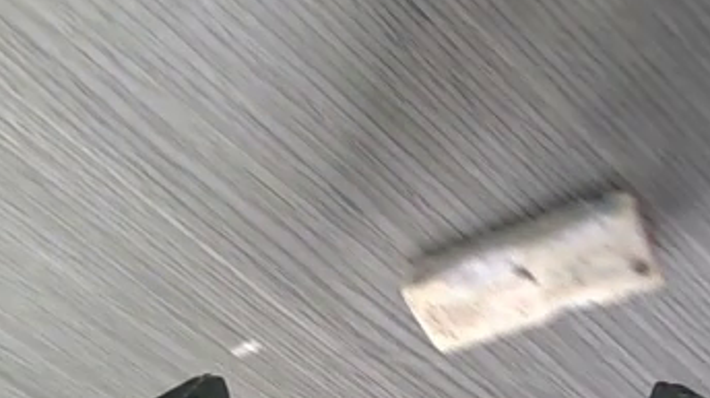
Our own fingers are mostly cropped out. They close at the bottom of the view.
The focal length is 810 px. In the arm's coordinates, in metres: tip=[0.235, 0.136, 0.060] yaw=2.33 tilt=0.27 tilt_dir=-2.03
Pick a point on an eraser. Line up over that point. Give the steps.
Eraser: pixel (529, 271)
Spot straight below the gripper: (452, 282)
Error right in the image ≈ 0.017 m
Error up in the image ≈ 0.005 m
Image right, in the arm's axes = (cos(yaw), sin(yaw)) = (cos(2.33), sin(2.33)) = (-0.688, 0.725)
Image up, in the arm's axes = (-sin(yaw), cos(yaw)) = (-0.725, -0.688)
Move = error right × image right + error up × image up = 0.017 × (-0.688, 0.725) + 0.005 × (-0.725, -0.688) = (-0.015, 0.009) m
New position = tip + move = (0.235, 0.136) + (-0.015, 0.009) = (0.220, 0.145) m
Length of the move = √((-0.015)² + 0.009²) = 0.017 m
Lined up before the move (within 0.02 m)? 0.017 < 0.02, so yes
